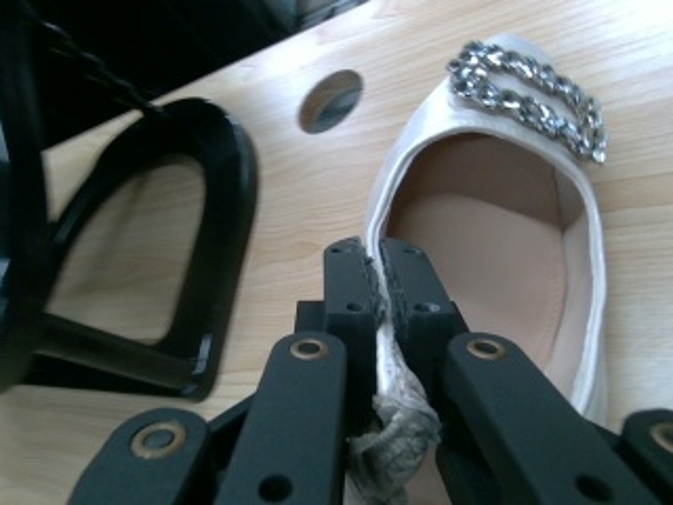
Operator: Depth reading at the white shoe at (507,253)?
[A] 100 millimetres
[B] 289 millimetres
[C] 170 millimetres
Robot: [C]
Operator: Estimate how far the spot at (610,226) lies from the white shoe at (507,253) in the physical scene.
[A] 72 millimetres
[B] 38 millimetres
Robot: [B]
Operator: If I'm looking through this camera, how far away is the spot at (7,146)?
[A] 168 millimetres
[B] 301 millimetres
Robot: [A]
